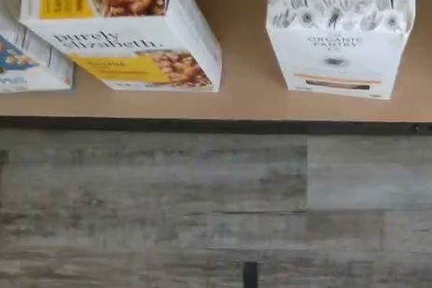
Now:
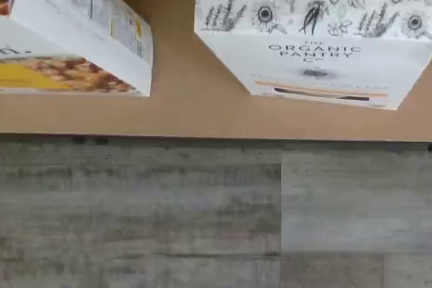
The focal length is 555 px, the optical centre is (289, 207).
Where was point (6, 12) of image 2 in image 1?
[164, 14]
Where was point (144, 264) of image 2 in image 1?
[205, 219]
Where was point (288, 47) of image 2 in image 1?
[319, 39]
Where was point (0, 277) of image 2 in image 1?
[97, 229]
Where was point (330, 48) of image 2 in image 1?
[344, 39]
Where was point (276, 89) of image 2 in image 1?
[307, 81]
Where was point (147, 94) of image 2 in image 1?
[217, 90]
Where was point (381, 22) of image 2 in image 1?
[373, 21]
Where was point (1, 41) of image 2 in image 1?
[148, 36]
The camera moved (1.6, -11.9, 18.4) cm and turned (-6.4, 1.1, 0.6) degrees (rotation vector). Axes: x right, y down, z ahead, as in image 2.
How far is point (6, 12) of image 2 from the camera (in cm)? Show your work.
In image 1: (164, 14)
Lens distortion: small
Corrected for the turn = (164, 14) rotated by (6.4, -1.1, -0.6) degrees = (144, -58)
Shift in x = 144 - 6 = 138 px
Pixels from centre = 144 - 289 = -145 px
Depth = (focal length * move right - pixels from centre * move ahead) / shift = (555 * 1.6 - (-145) * 18.4) / 138 = (888 - (-2668)) / 138 = 3556 / 138 = 25.8 cm
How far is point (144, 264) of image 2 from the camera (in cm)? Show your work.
In image 1: (205, 219)
Lens distortion: small
Corrected for the turn = (205, 219) rotated by (6.4, -1.1, -0.6) degrees = (194, 158)
Shift in y = 158 - 264 = -106 px
Pixels from centre = 158 - 207 = -49 px
Depth = (focal length * move down - pixels from centre * move ahead) / shift = (555 * (-11.9) - (-49) * 18.4) / (-106) = (-6604.5 - (-901.6)) / (-106) = -5702.9 / (-106) = 53.8 cm
